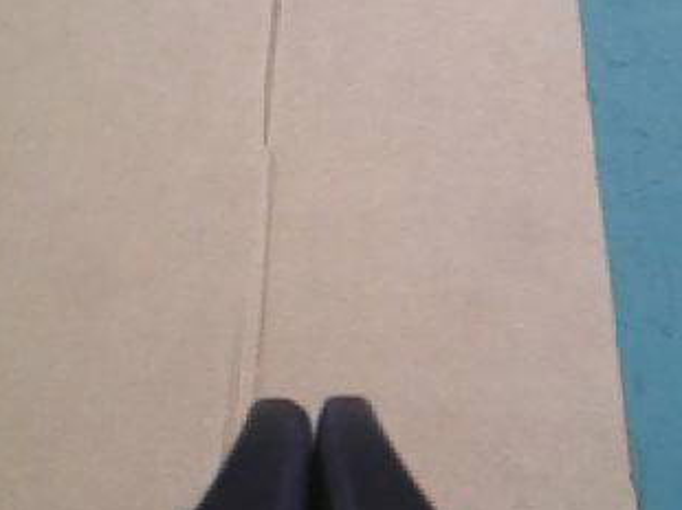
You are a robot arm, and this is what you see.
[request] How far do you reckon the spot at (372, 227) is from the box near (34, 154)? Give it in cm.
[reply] 10.8 cm
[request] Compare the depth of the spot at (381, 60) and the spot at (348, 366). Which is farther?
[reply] the spot at (381, 60)
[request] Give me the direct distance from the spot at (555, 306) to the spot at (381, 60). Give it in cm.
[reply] 10.3 cm
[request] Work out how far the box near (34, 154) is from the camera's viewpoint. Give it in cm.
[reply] 33.2 cm
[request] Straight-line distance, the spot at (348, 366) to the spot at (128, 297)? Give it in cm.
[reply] 6.5 cm
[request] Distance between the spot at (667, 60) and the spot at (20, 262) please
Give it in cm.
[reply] 21.2 cm
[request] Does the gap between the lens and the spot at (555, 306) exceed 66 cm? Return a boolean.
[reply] false
